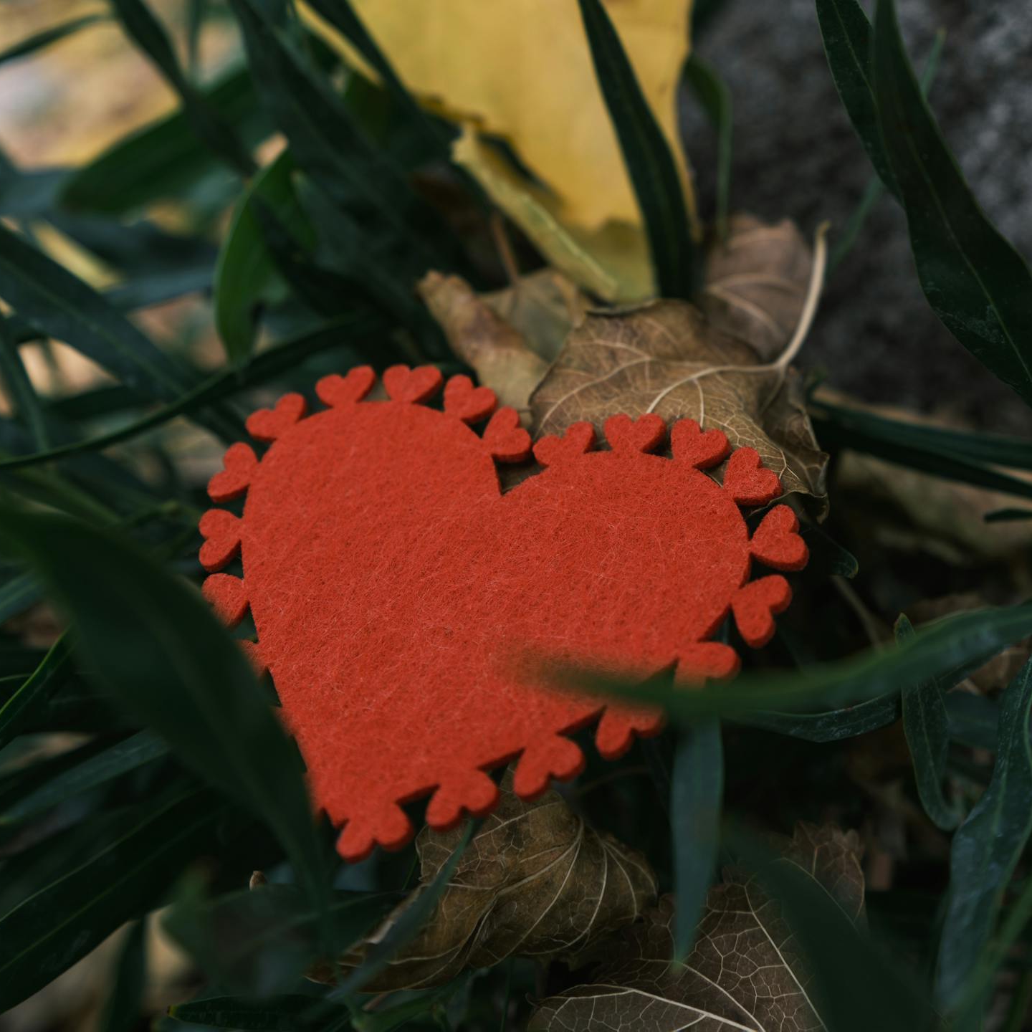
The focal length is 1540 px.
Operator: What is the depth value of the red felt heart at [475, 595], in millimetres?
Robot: 253mm from the camera.
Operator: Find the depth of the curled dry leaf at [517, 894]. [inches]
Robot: 9.8in from the camera.
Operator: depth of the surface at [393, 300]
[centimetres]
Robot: Around 35.1cm.
